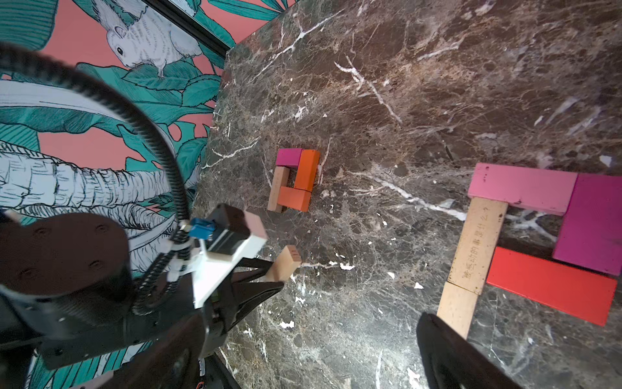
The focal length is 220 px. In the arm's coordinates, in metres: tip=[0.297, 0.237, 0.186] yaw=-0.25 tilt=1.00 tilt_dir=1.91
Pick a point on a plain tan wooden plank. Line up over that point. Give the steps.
Plain tan wooden plank: pixel (487, 211)
Where the gripper would land: (422, 296)
Gap right in the picture ≈ 0.065 m
Gap up in the picture ≈ 0.068 m
Picture right, in the arm's axes = (cos(yaw), sin(yaw)) = (cos(-0.25), sin(-0.25)) = (0.969, -0.247)
Picture up, in the arm's axes = (-sin(yaw), cos(yaw)) = (0.247, 0.969)
Move = gap right × picture right + gap up × picture up = 0.065 × (0.969, -0.247) + 0.068 × (0.247, 0.969) = (0.080, 0.050) m
Goal = tip + move = (0.297, 0.237) + (0.080, 0.050) = (0.377, 0.287) m
Length of the move = √(0.080² + 0.050²) = 0.094 m
Lined up already (within 0.02 m)? 0.094 ≥ 0.02, so no
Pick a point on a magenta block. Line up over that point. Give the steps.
Magenta block: pixel (288, 157)
Where the gripper would land: (422, 296)
Gap right in the picture ≈ -0.177 m
Gap up in the picture ≈ 0.197 m
Picture right, in the arm's axes = (cos(yaw), sin(yaw)) = (cos(-0.25), sin(-0.25)) = (0.969, -0.247)
Picture up, in the arm's axes = (-sin(yaw), cos(yaw)) = (0.247, 0.969)
Move = gap right × picture right + gap up × picture up = -0.177 × (0.969, -0.247) + 0.197 × (0.247, 0.969) = (-0.123, 0.235) m
Goal = tip + move = (0.297, 0.237) + (-0.123, 0.235) = (0.174, 0.472) m
Length of the move = √((-0.123)² + 0.235²) = 0.265 m
Lined up already (within 0.02 m)? 0.265 ≥ 0.02, so no
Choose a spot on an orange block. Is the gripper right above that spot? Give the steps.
Orange block: pixel (309, 156)
Where the gripper would land: (422, 296)
Gap right in the picture ≈ -0.130 m
Gap up in the picture ≈ 0.183 m
Picture right, in the arm's axes = (cos(yaw), sin(yaw)) = (cos(-0.25), sin(-0.25)) = (0.969, -0.247)
Picture up, in the arm's axes = (-sin(yaw), cos(yaw)) = (0.247, 0.969)
Move = gap right × picture right + gap up × picture up = -0.130 × (0.969, -0.247) + 0.183 × (0.247, 0.969) = (-0.081, 0.209) m
Goal = tip + move = (0.297, 0.237) + (-0.081, 0.209) = (0.216, 0.446) m
Length of the move = √((-0.081)² + 0.209²) = 0.224 m
Lined up (within 0.02 m)? 0.224 ≥ 0.02, so no
